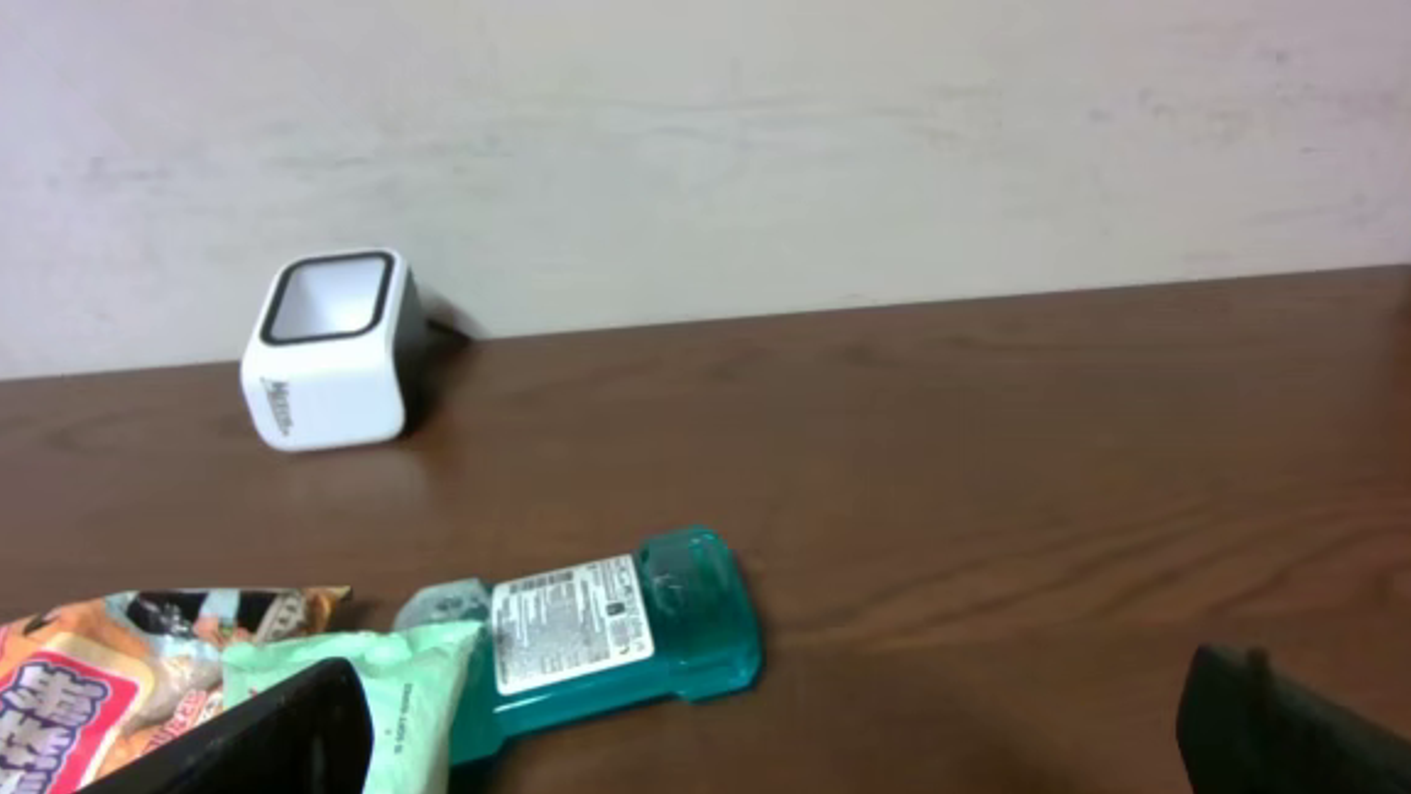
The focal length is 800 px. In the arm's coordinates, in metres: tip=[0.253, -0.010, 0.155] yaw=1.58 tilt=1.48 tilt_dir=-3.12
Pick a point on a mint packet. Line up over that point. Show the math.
Mint packet: pixel (410, 662)
Spot straight below the gripper: below the image
Error right in the image ≈ -0.126 m
Error up in the image ≈ 0.125 m
Image right, in the arm's axes = (cos(yaw), sin(yaw)) = (cos(1.58), sin(1.58)) = (-0.009, 1.000)
Image up, in the arm's axes = (-sin(yaw), cos(yaw)) = (-1.000, -0.009)
Move = error right × image right + error up × image up = -0.126 × (-0.009, 1.000) + 0.125 × (-1.000, -0.009) = (-0.124, -0.127) m
New position = tip + move = (0.253, -0.010) + (-0.124, -0.127) = (0.129, -0.137) m
Length of the move = √((-0.124)² + (-0.127)²) = 0.177 m
Lined up to begin with (within 0.02 m)? 0.177 ≥ 0.02, so no
